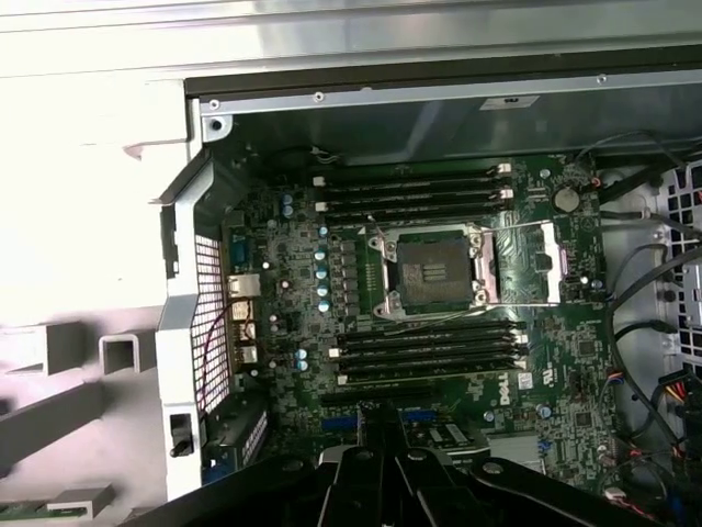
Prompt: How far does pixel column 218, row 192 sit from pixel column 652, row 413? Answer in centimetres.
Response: Roughly 37 cm

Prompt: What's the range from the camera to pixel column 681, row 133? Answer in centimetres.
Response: Roughly 32 cm

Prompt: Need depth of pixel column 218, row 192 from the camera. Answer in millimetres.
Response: Roughly 245 mm

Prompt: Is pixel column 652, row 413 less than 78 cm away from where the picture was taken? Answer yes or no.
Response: Yes

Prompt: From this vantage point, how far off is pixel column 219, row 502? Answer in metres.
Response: Roughly 0.09 m

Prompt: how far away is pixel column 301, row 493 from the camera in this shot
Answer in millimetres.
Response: Roughly 99 mm

